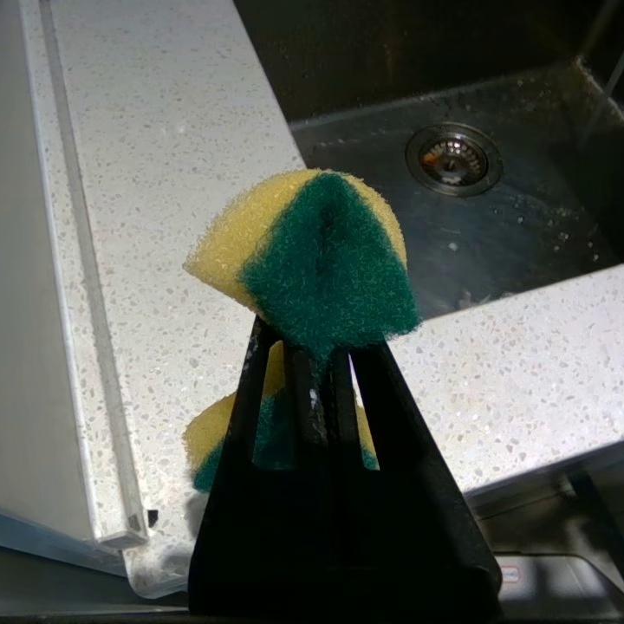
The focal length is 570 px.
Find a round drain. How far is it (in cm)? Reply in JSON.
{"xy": [454, 163], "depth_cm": 69.6}
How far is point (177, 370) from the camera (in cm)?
32.5
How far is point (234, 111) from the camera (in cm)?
43.7
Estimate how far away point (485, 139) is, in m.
0.71
